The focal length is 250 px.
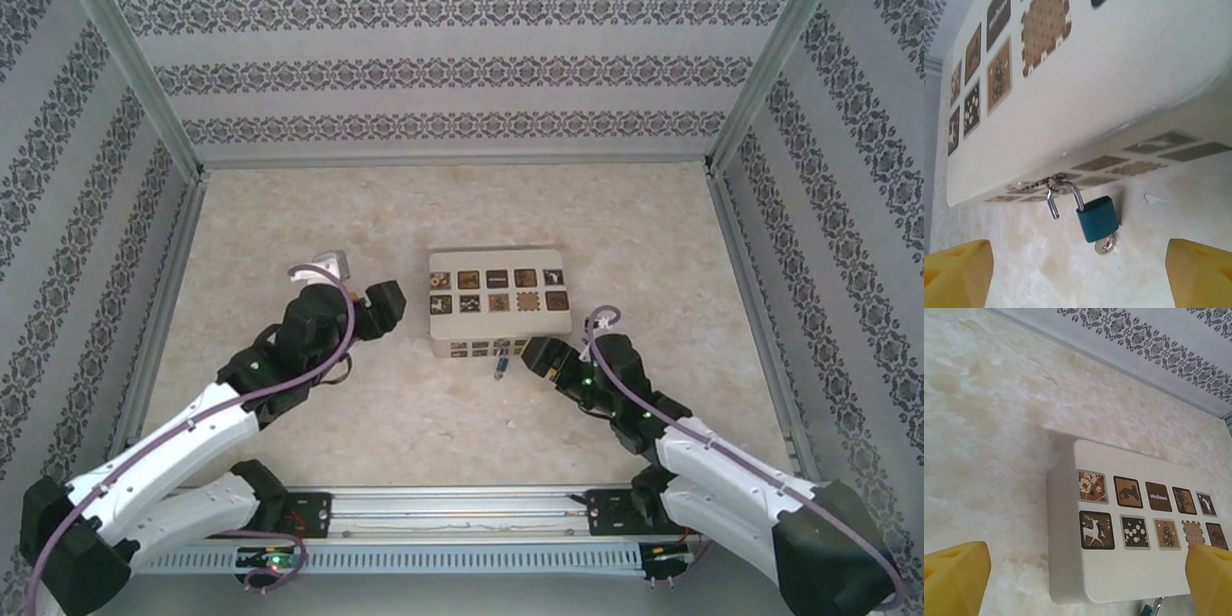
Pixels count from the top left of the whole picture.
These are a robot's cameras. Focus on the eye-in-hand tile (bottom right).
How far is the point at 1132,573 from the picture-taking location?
25.4 centimetres

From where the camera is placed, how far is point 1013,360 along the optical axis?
17.27 inches

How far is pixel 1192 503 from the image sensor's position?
35.7 centimetres

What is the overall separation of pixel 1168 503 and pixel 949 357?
377mm

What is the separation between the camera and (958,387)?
35.9cm

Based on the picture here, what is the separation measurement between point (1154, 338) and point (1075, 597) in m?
0.567

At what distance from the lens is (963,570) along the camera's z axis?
77 millimetres

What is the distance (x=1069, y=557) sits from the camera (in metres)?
0.259

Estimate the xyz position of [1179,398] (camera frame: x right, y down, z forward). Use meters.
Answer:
(0.305, -0.192, 0.746)

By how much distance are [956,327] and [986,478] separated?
0.884ft

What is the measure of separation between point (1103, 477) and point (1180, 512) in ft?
0.414

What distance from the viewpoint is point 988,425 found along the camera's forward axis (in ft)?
1.159

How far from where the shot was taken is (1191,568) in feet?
0.293

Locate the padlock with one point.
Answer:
(1148, 608)

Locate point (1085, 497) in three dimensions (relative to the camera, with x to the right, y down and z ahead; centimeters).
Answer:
(0.8, 3.8, 27.0)

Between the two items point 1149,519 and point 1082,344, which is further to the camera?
point 1082,344

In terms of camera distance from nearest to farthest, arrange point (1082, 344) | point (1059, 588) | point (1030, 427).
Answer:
point (1059, 588)
point (1030, 427)
point (1082, 344)

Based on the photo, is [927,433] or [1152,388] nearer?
[927,433]
